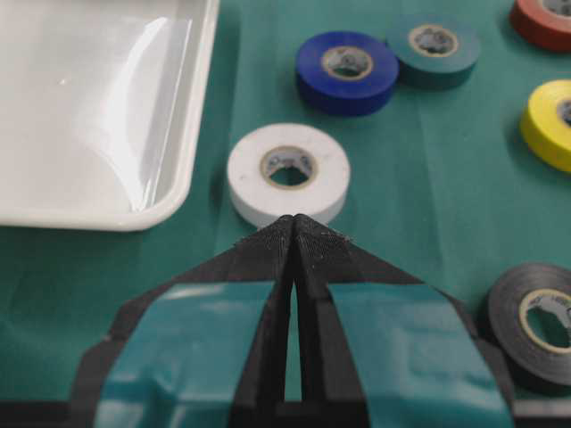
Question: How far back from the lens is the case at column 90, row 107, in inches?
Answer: Around 16 inches

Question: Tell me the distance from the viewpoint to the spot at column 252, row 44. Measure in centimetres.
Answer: Around 45 centimetres

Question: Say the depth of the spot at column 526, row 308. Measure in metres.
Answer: Around 0.31 metres

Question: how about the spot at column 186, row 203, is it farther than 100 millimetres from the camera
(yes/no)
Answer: Yes

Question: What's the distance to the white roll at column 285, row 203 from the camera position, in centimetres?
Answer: Around 33 centimetres

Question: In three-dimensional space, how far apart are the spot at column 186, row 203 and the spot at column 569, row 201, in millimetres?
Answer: Around 250 millimetres

